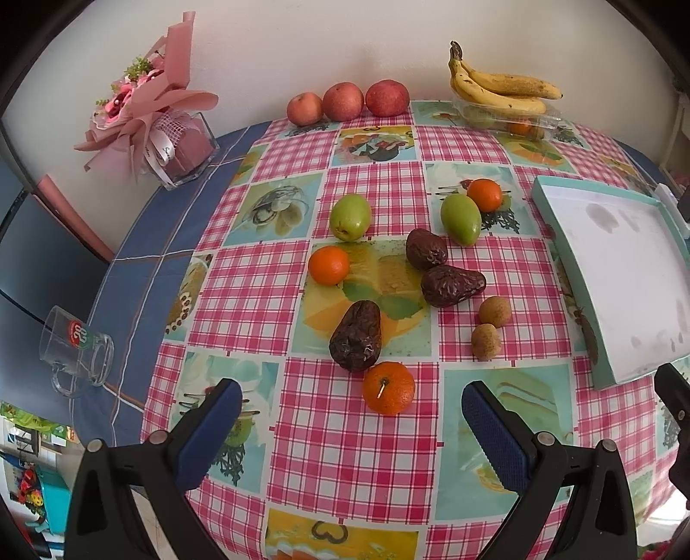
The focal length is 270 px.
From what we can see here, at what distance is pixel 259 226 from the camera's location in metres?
0.30

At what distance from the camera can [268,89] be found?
0.41 metres

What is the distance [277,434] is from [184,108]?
1.480 feet

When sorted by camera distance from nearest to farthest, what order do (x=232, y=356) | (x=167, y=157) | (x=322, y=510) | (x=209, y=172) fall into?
(x=322, y=510) → (x=232, y=356) → (x=167, y=157) → (x=209, y=172)

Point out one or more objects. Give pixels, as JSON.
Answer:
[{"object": "glass mug", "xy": [76, 351]}, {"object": "clear box", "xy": [503, 121]}, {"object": "glass vase", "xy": [164, 129]}]

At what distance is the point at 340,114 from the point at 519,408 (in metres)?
0.49

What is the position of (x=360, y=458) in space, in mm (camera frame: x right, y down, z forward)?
(8, 111, 167)

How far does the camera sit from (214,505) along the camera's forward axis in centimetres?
15.8

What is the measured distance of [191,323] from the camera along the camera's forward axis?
0.835 feet

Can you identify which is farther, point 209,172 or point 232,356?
point 209,172

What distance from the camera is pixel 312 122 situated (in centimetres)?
41.2

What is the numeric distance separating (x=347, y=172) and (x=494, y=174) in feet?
0.62

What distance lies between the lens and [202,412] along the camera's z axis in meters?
0.07

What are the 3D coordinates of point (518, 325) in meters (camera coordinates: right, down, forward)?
(0.140, 0.018, 0.188)

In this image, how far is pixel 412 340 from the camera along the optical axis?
20.2 cm

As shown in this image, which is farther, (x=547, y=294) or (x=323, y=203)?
(x=323, y=203)

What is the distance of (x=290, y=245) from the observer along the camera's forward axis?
0.27 metres

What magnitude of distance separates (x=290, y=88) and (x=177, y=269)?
1.432 ft
